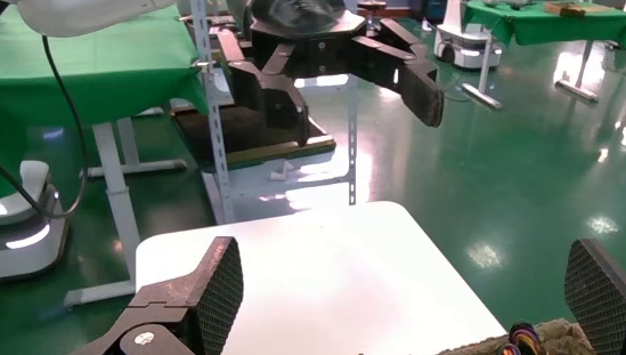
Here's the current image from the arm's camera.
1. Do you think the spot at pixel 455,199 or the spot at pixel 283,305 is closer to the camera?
the spot at pixel 283,305
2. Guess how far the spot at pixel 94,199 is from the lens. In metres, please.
2.24 meters
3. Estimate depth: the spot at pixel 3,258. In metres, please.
1.74 meters
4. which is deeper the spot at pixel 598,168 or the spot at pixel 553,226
the spot at pixel 598,168
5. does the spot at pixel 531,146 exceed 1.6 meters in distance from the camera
yes
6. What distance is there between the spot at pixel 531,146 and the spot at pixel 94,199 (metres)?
2.24 meters
